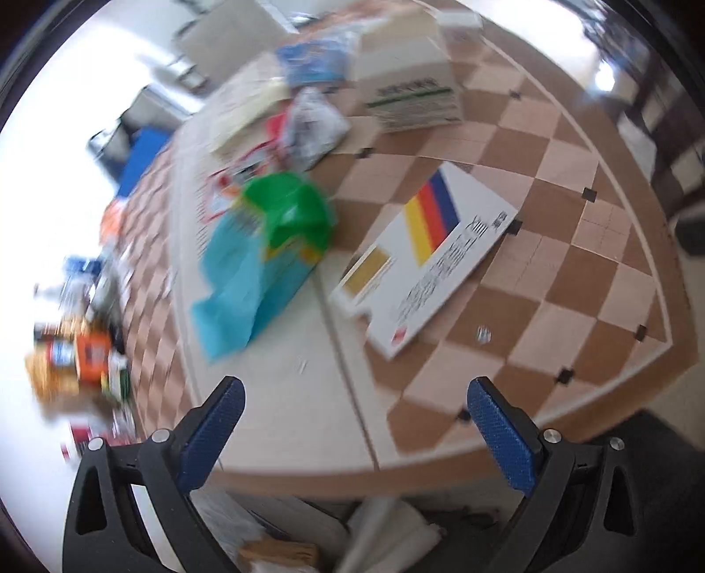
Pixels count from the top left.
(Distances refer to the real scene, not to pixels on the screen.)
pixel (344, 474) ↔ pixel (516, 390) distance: 19.6 cm
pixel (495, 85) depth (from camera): 21.7 cm
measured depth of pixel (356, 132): 29.0 cm
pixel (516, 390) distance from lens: 19.3 cm
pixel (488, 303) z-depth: 21.3 cm
